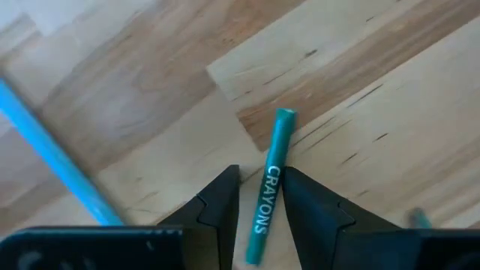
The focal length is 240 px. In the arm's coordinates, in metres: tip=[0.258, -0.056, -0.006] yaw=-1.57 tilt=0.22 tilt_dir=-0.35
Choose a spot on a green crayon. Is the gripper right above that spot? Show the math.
Green crayon: at (274, 150)
Where the gripper would land: (264, 179)
Offset right in the picture ≈ 0.004 m
Offset up in the picture ≈ 0.015 m
Picture right, in the arm's axes = (cos(yaw), sin(yaw)) = (cos(-1.57), sin(-1.57)) = (0.001, -1.000)
Picture up, in the arm's axes = (-sin(yaw), cos(yaw)) = (1.000, 0.001)
Move = offset right · picture right + offset up · picture up = 0.004 · (0.001, -1.000) + 0.015 · (1.000, 0.001) = (0.015, -0.004) m
Goal = tip + move = (0.258, -0.056) + (0.015, -0.004) = (0.273, -0.060) m
Length of the move = √(0.015² + (-0.004)²) = 0.016 m
Lined up (within 0.02 m)? 0.016 < 0.02, so yes
